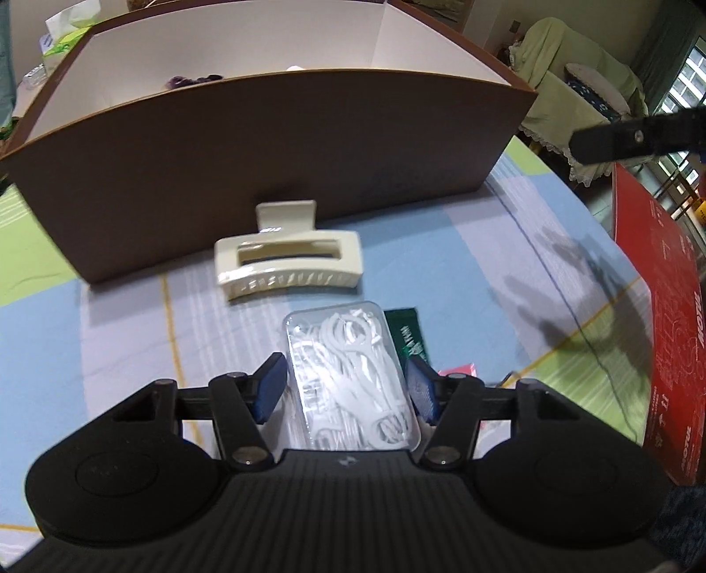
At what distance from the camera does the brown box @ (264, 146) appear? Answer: 16 cm
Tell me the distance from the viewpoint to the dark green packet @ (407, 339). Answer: 19 cm
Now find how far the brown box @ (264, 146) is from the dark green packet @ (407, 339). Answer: 14 cm
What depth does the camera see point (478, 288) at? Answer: 23 cm
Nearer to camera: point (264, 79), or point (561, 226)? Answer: point (264, 79)
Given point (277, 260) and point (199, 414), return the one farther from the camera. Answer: point (277, 260)
